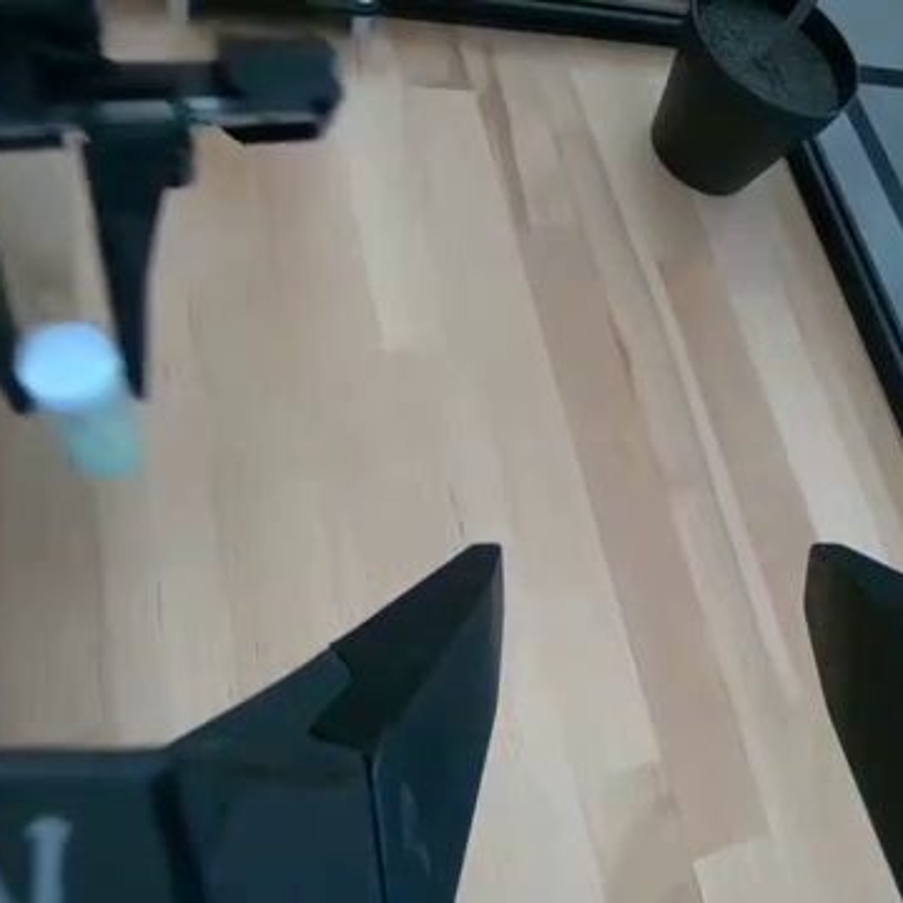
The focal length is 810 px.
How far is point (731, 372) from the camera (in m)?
0.53
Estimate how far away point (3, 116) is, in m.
0.22
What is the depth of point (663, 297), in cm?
53.1
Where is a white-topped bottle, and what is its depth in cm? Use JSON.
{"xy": [68, 359], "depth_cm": 23.1}
